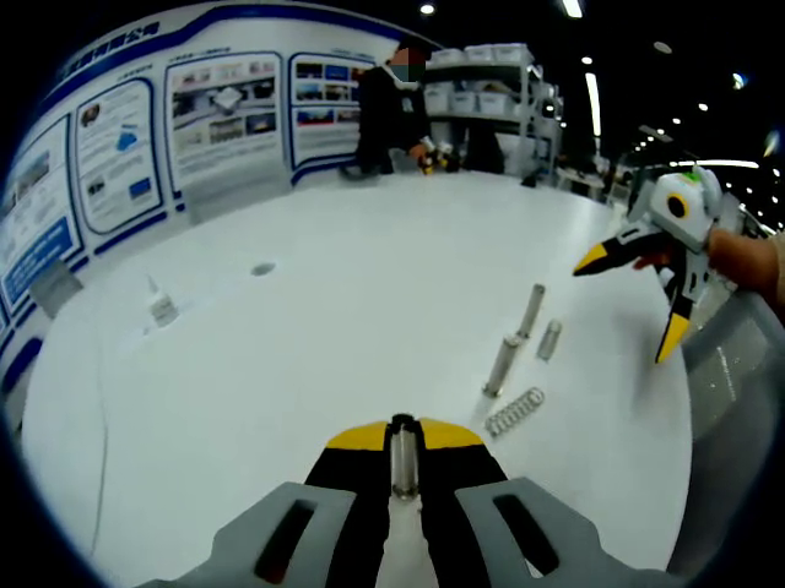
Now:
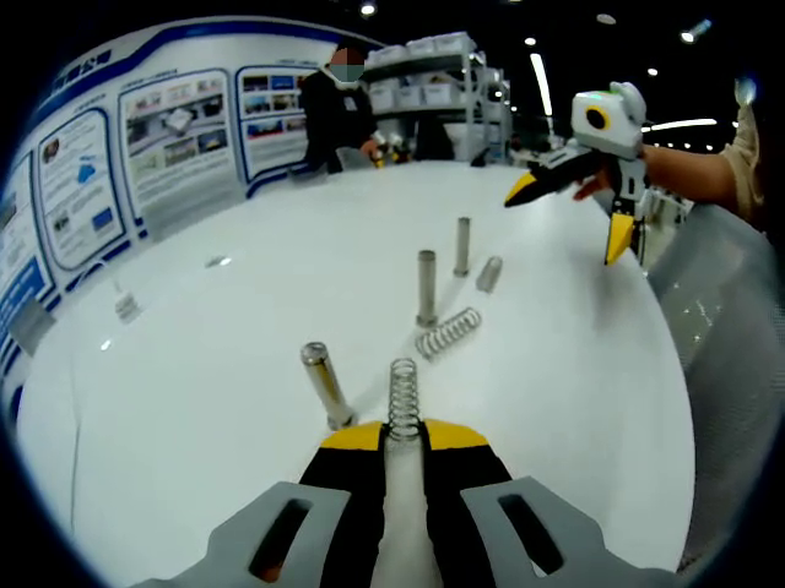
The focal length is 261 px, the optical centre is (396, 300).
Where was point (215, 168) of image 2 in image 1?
[261, 151]
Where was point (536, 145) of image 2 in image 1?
[582, 164]
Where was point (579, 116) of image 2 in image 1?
[659, 198]
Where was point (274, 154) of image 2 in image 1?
[322, 144]
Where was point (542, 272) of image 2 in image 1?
[594, 340]
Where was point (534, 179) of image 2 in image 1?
[605, 253]
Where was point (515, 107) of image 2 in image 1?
[565, 123]
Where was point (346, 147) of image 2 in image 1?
[398, 148]
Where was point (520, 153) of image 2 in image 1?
[566, 172]
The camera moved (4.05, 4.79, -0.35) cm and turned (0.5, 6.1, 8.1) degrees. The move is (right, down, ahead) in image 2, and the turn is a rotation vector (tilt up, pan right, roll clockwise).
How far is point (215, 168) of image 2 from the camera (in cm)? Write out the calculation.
In image 1: (261, 151)
Lens distortion: too large to triangulate
Estimated depth ≈ 145.8 cm
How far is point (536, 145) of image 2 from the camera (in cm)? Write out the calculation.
In image 1: (582, 164)
Lens distortion: too large to triangulate
Estimated depth ≈ 404.1 cm
